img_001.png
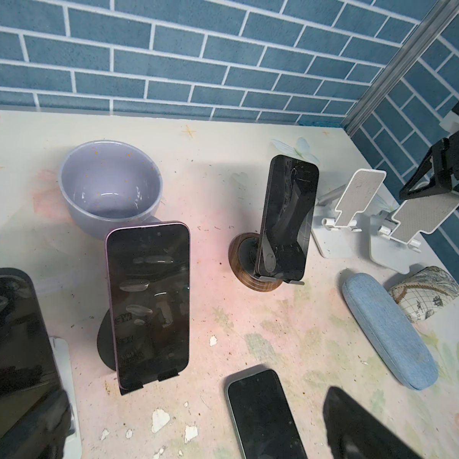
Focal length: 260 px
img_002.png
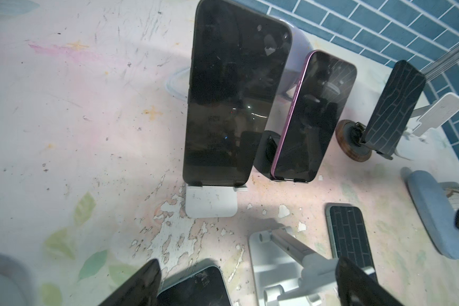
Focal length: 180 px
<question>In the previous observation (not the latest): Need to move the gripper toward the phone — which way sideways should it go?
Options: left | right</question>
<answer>left</answer>
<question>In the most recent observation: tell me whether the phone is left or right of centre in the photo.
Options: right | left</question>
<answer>right</answer>
